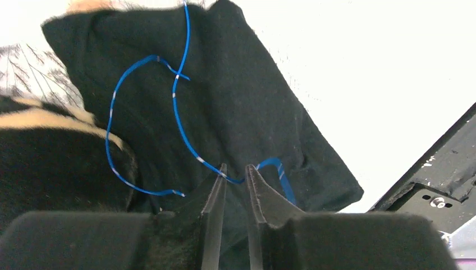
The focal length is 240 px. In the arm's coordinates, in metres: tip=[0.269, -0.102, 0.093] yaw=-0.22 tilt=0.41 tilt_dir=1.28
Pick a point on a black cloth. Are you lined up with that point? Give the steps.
Black cloth: at (252, 112)
Going straight down, the gripper lands at: (234, 130)
Gap right in the image: about 0.015 m
Gap up in the image: about 0.017 m
Image right, in the arm's axes = (cos(yaw), sin(yaw)) = (cos(-0.22), sin(-0.22)) = (0.976, -0.218)
Image up, in the arm's axes = (-sin(yaw), cos(yaw)) = (0.218, 0.976)
Move = gap right * image right + gap up * image up = 0.015 * (0.976, -0.218) + 0.017 * (0.218, 0.976) = (0.018, 0.013) m
Goal = tip + move = (0.269, -0.102) + (0.018, 0.013) = (0.287, -0.089) m
Length of the move = sqrt(0.018^2 + 0.013^2) = 0.022 m
Lined up (within 0.02 m)? 0.022 >= 0.02, so no
